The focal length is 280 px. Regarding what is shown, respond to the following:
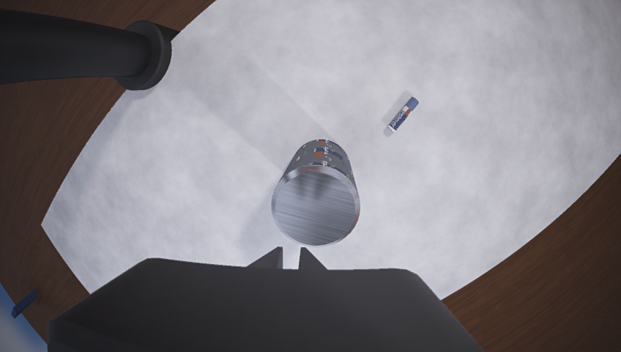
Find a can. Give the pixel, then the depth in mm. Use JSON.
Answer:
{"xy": [317, 196], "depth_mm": 196}

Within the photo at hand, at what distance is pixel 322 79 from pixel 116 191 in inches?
13.27

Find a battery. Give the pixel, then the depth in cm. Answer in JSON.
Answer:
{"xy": [403, 114], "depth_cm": 28.2}

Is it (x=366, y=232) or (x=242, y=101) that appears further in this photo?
(x=366, y=232)

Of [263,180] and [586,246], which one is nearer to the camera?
[263,180]

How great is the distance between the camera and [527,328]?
124.7cm

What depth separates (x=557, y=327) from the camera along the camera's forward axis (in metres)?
1.251

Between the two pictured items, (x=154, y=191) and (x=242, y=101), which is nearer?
(x=242, y=101)

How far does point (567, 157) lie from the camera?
11.15 inches

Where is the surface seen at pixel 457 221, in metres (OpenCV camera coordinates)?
(0.190, 0.059, 0.323)

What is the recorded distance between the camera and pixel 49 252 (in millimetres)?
1371

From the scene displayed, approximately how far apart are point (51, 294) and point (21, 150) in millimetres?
1322

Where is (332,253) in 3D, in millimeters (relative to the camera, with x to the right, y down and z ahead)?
(29, 99, 347)

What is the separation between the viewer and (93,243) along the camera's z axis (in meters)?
0.385

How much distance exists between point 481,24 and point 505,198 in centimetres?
22.4

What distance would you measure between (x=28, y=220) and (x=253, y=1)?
237.9 cm

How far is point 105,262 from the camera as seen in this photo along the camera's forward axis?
395mm

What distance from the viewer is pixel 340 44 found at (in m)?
0.275

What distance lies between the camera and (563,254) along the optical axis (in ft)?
3.544
